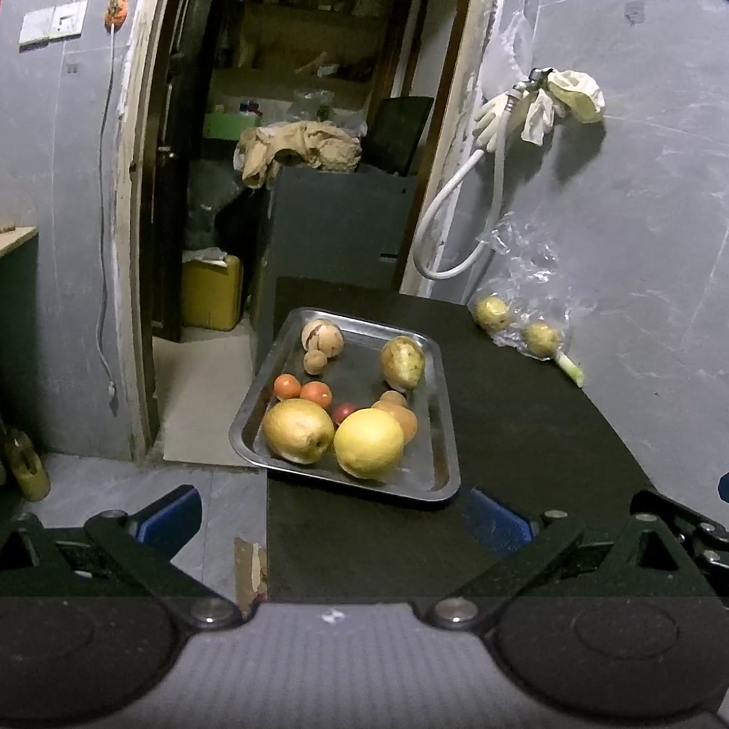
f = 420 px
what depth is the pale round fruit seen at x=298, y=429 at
0.321 meters from the camera.
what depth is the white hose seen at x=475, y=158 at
0.737 meters or so.
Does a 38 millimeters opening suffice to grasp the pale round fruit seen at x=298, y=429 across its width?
nope
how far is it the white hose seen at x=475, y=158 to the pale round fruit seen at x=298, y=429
Best guess: 0.735 meters.
